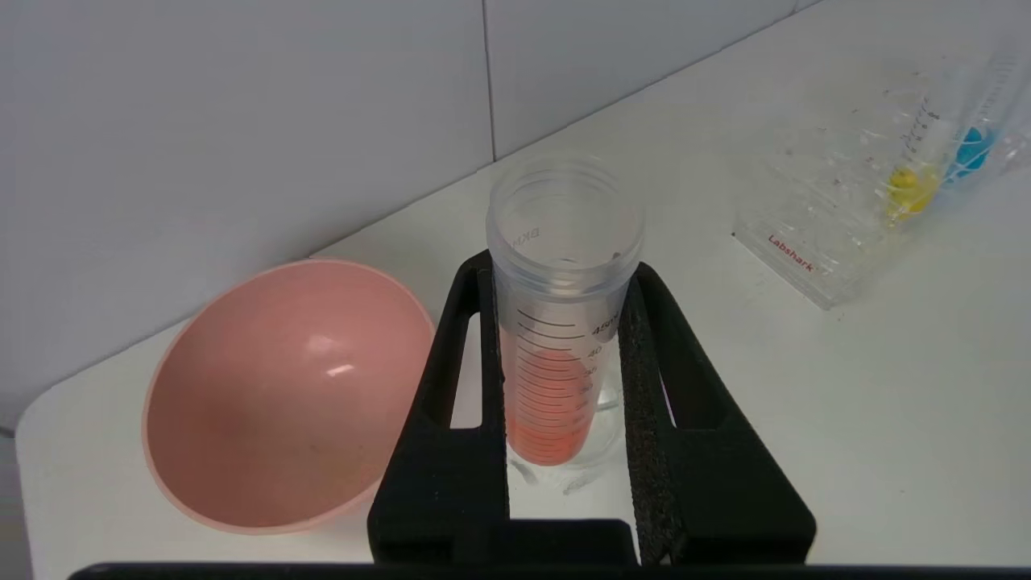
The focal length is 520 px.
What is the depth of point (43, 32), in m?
0.22
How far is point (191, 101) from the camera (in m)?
0.28
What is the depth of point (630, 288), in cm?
11.5
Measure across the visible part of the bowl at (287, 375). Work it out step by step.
Physical size: about 14.7 cm
Edges: (226, 530), (334, 260)
Size in the image = sqrt((334 - 226)^2 + (530 - 260)^2) = 291 px
